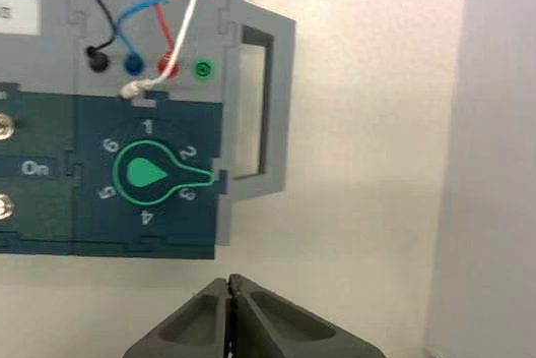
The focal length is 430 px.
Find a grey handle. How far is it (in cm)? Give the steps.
Pixel: (267, 27)
Opposite edges: (257, 195), (269, 11)
Apparent span = √((269 − 257)² + (195 − 11)²) = 184 px
Physical span ≈ 12.5 cm
Distance from the camera = focal length × physical span / apparent span = 430 × 12.5 / 184 = 29.2 cm
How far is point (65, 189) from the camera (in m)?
0.29
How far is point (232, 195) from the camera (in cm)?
30.5
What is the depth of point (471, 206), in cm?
36.8
